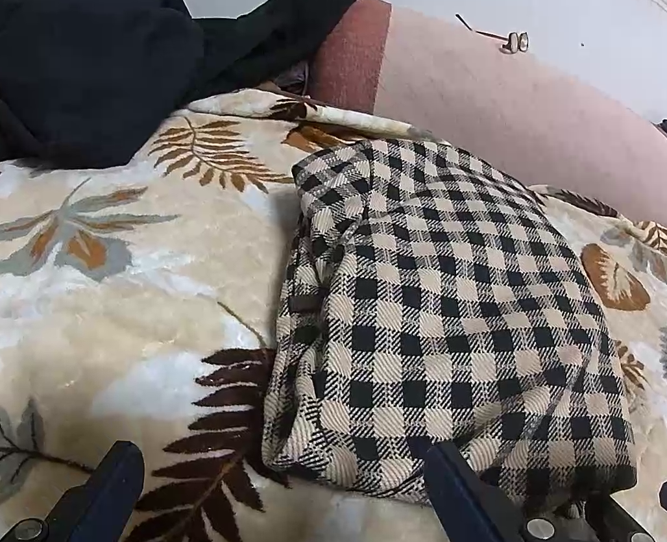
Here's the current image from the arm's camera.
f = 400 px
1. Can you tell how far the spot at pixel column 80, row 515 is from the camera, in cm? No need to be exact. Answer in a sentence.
The spot at pixel column 80, row 515 is at a depth of 6 cm.
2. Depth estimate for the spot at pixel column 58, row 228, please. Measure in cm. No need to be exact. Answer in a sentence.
From the lens, the spot at pixel column 58, row 228 is about 24 cm away.
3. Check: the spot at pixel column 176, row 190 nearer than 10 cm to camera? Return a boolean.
false
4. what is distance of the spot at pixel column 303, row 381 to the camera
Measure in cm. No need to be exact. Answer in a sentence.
The spot at pixel column 303, row 381 is at a depth of 16 cm.
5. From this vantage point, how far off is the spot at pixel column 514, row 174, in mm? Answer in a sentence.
The spot at pixel column 514, row 174 appears at a camera distance of 548 mm.
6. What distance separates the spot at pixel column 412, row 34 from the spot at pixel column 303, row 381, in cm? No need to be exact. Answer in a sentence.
The vector from the spot at pixel column 412, row 34 to the spot at pixel column 303, row 381 has a length of 54 cm.
